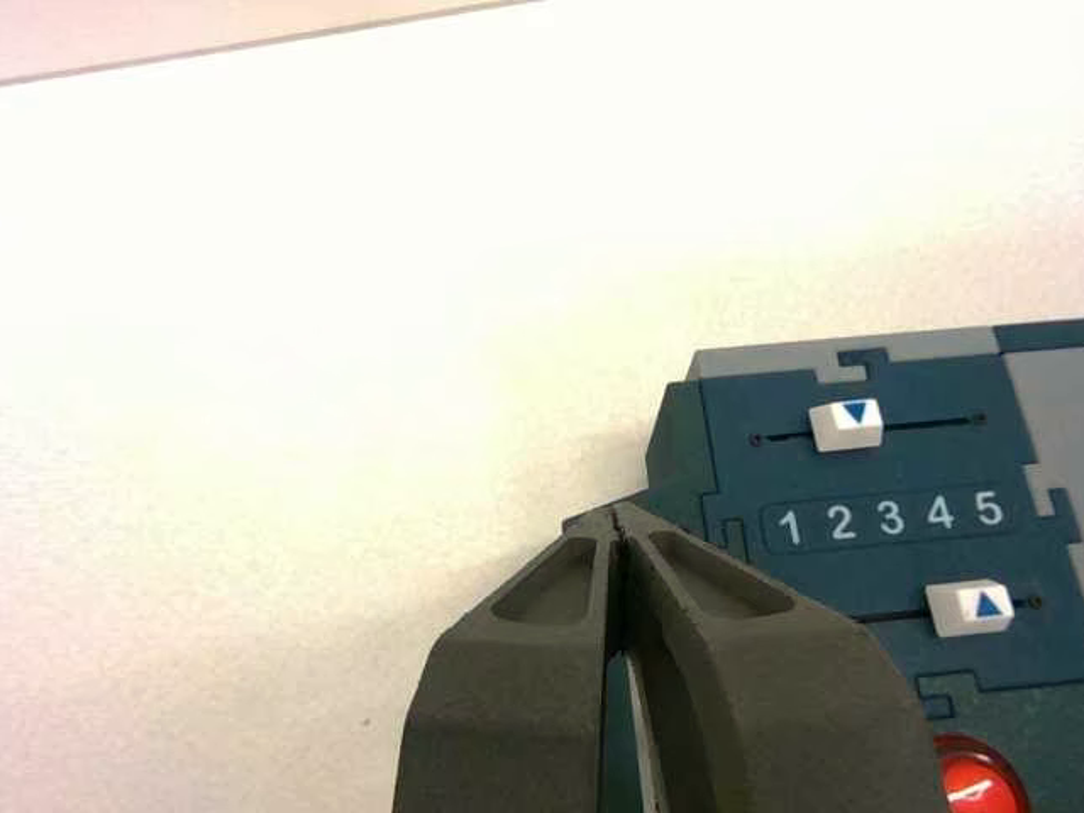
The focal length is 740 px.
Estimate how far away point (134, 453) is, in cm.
31.9
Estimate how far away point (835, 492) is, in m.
0.220
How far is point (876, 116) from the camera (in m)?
0.384
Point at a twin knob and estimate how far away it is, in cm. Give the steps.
Position in the image: (969, 607)
Endpoints: (931, 612), (1011, 604)
Size in pixels = √((1011 − 931)² + (612 − 604)²) = 80 px
Real size ≈ 2.1 cm
Distance from the camera = focal length × real size ÷ size in pixels = 740 × 2.1 ÷ 80 = 19.4 cm
